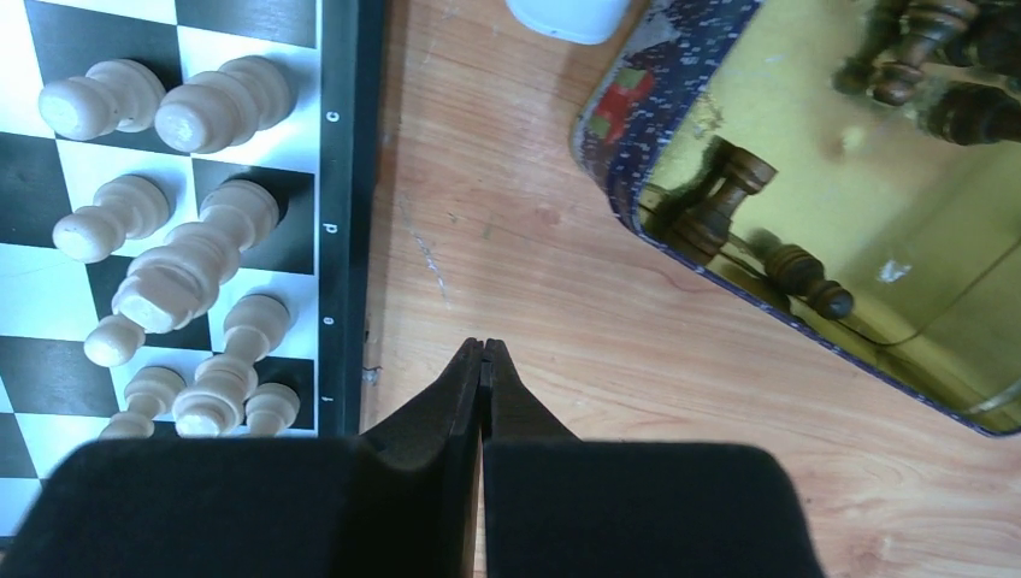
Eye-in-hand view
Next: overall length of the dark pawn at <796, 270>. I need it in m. 0.033 m.
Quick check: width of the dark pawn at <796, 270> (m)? 0.013 m.
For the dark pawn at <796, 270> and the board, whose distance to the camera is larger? The dark pawn.
